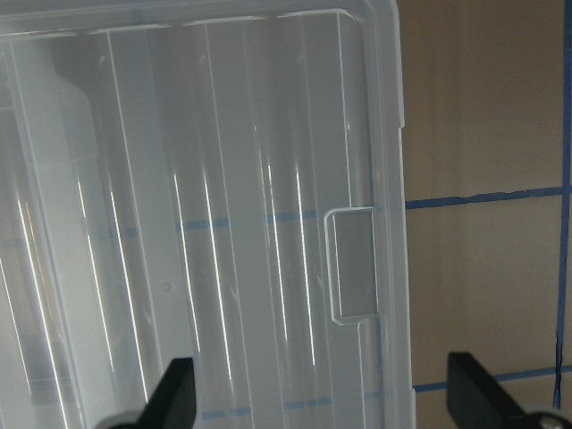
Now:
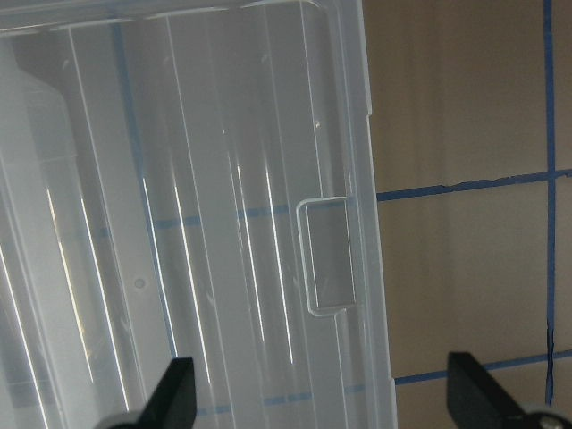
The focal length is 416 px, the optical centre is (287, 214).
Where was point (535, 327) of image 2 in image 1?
[547, 338]
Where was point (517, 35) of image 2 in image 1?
[537, 53]
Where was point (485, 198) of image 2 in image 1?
[503, 210]
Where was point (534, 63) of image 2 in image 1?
[552, 81]
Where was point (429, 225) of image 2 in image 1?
[448, 235]
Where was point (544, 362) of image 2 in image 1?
[552, 375]
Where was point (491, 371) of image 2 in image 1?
[499, 380]
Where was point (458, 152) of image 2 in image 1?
[478, 164]
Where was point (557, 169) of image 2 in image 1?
[571, 184]
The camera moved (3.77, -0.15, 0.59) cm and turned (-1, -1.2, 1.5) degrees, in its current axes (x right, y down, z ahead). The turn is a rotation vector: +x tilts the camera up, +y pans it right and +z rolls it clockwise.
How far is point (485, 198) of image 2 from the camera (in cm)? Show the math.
Same point in image 1: (503, 210)
Lens distortion: small
Without the rotation = (503, 210) rotated by (1, 1.2, -1.5) degrees = (514, 197)
Parallax in x = 514 - 485 = 29 px
Pixels from centre = 514 - 287 = 227 px
Depth = (focal length * move right - pixels from centre * move ahead) / parallax = (416 * 3.77 - 227 * 0.59) / 29 = (1568.32 - 133.93) / 29 = 1434.39 / 29 = 49.5 cm
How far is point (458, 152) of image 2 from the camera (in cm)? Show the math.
Same point in image 1: (478, 164)
Lens distortion: small
Without the rotation = (478, 164) rotated by (1, 1.2, -1.5) degrees = (488, 151)
Parallax in x = 488 - 458 = 30 px
Pixels from centre = 488 - 287 = 201 px
Depth = (focal length * move right - pixels from centre * move ahead) / parallax = (416 * 3.77 - 201 * 0.59) / 30 = (1568.32 - 118.59) / 30 = 1449.73 / 30 = 48.3 cm
